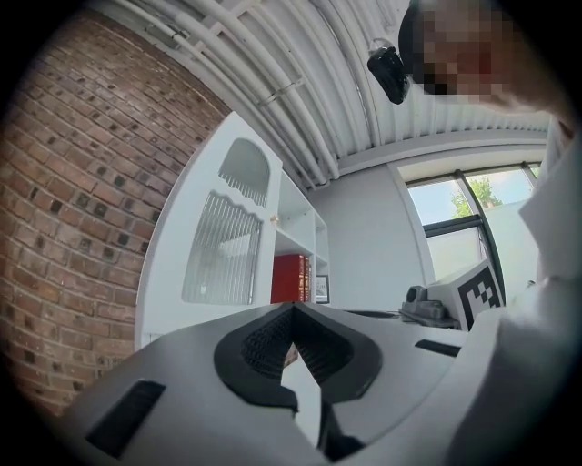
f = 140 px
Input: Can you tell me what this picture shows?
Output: A wide-angle view looking up past a gripper at a white cabinet with red books or binders on its shelves, a brick wall, a white ceiling with pipes, and a person in white near a window.
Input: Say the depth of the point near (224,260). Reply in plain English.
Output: It's about 29.4 centimeters away.
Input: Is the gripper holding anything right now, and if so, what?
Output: Nothing, it looks empty
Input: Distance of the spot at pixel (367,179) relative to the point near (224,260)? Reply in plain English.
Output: It comes to 170.0 centimeters.
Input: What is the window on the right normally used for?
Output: Letting in daylight
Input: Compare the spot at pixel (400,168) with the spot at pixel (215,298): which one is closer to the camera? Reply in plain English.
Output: The spot at pixel (215,298) is nearer the lens.
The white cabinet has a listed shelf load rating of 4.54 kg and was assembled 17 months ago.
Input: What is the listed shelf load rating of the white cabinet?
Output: The white cabinet's listed shelf load rating is 4.54 kg.
